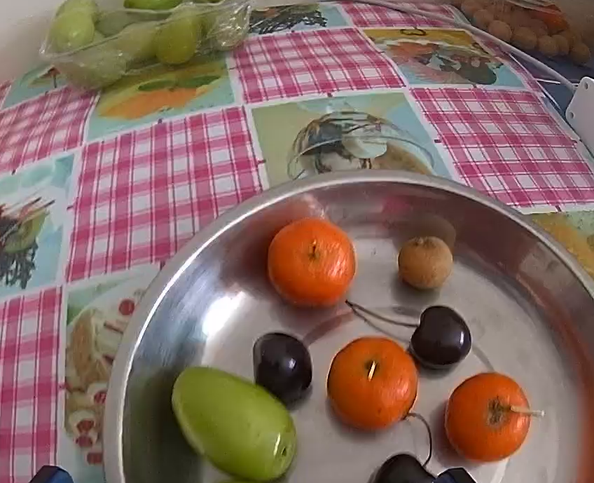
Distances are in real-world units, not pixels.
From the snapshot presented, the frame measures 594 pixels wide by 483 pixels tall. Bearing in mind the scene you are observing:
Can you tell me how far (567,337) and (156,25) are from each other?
35.1 cm

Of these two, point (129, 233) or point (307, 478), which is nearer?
point (307, 478)

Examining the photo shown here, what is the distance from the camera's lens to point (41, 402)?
18.0cm

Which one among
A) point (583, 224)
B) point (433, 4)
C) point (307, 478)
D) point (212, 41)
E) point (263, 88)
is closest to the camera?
point (307, 478)

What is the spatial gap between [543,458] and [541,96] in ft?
0.99

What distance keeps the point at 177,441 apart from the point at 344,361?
0.257 feet

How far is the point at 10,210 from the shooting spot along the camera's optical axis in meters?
0.27

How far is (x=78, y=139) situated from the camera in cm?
30.0

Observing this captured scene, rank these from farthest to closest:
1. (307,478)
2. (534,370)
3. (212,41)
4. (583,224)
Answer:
(212,41) → (583,224) → (534,370) → (307,478)

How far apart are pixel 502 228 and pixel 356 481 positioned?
0.460ft

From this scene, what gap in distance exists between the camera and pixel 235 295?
0.668ft

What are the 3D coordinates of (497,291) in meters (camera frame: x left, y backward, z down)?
(-0.104, -0.205, 0.021)

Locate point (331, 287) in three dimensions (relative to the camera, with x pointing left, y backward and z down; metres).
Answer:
(-0.015, -0.187, 0.020)

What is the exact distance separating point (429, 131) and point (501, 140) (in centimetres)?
5.5

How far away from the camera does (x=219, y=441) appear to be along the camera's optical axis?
141 mm

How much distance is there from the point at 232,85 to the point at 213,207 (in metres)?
0.12

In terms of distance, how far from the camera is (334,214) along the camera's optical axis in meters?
0.22

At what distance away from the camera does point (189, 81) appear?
0.33 m

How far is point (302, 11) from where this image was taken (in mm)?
414

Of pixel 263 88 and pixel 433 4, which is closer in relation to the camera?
pixel 263 88

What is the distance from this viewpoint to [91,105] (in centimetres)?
33.1

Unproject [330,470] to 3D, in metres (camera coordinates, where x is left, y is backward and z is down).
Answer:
(-0.016, -0.161, 0.094)

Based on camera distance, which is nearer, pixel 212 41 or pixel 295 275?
pixel 295 275
